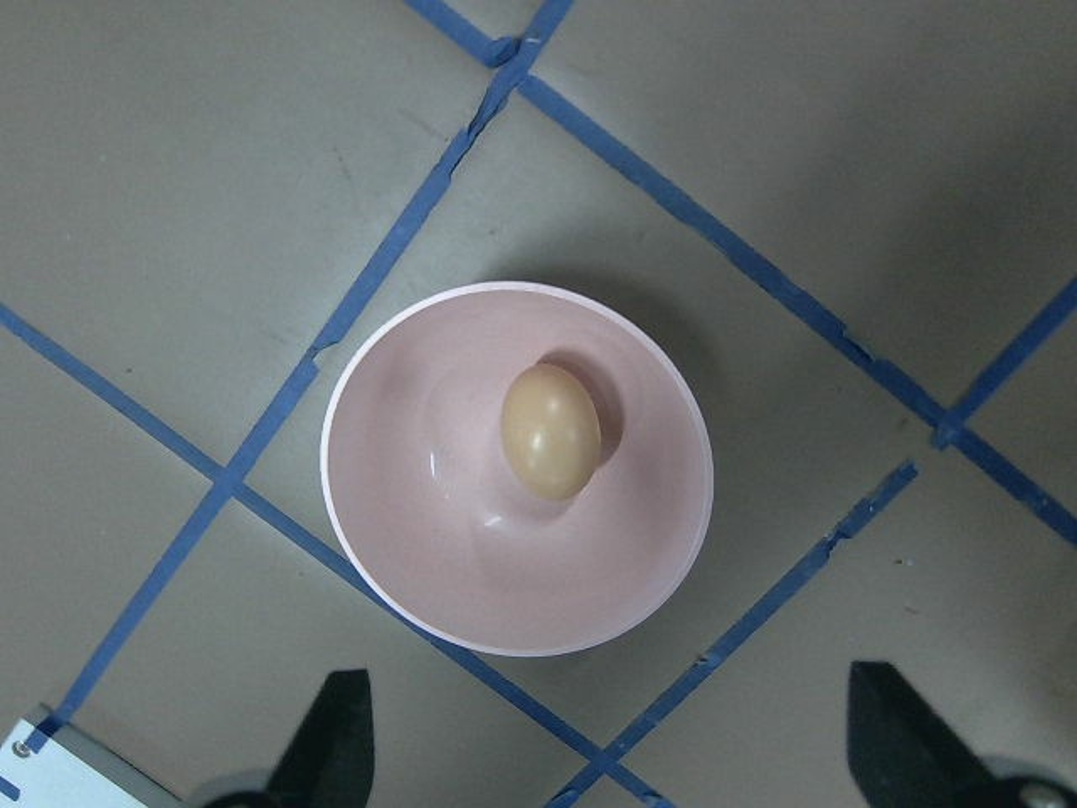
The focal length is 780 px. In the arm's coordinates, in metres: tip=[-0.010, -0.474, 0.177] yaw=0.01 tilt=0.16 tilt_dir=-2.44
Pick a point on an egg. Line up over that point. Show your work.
Egg: pixel (551, 436)
Where the gripper would land: (626, 448)
Error right in the picture ≈ -0.031 m
Error up in the picture ≈ 0.010 m
Picture right, in the arm's axes = (cos(yaw), sin(yaw)) = (cos(0.01), sin(0.01)) = (1.000, 0.010)
Picture up, in the arm's axes = (-sin(yaw), cos(yaw)) = (-0.010, 1.000)
Move = error right × picture right + error up × picture up = -0.031 × (1.000, 0.010) + 0.010 × (-0.010, 1.000) = (-0.031, 0.010) m
Target = tip + move = (-0.010, -0.474) + (-0.031, 0.010) = (-0.041, -0.464) m
Length of the move = √((-0.031)² + 0.010²) = 0.033 m
Already lined up (within 0.02 m)? 0.033 ≥ 0.02, so no
